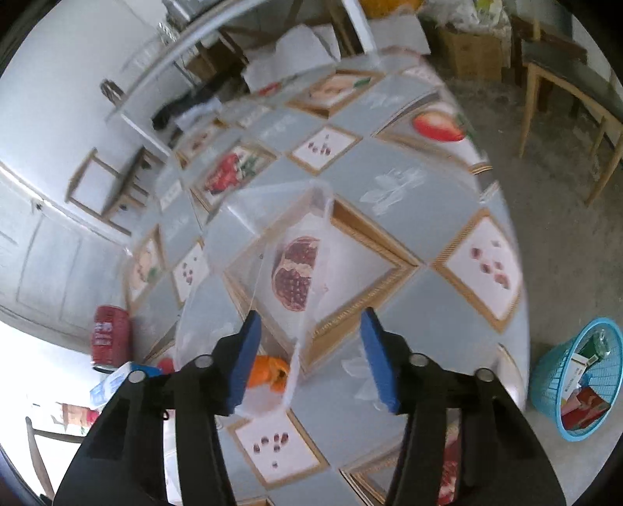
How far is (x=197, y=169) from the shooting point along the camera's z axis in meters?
0.37

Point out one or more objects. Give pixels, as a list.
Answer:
- clear bag (272, 248)
- blue basket (545, 374)

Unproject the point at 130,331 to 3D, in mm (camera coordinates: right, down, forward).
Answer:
(-267, 112, 274)

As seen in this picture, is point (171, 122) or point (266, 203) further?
point (171, 122)

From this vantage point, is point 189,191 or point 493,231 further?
point 189,191

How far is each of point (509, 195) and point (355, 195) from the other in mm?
700

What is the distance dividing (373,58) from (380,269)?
0.40 metres

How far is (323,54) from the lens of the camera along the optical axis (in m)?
0.91

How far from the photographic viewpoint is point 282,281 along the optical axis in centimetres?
19.7

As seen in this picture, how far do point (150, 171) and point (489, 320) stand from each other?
5.464 ft

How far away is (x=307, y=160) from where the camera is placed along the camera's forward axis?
0.25 meters

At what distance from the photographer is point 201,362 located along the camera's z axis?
0.241 ft

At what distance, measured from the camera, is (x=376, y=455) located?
0.355 feet

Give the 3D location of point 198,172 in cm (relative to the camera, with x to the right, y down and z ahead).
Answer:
(-18.7, -14.4, 36.1)

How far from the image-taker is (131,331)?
27.6 centimetres

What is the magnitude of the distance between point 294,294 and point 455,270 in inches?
4.73

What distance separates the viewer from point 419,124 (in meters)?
0.20

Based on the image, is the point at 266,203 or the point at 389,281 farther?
the point at 266,203
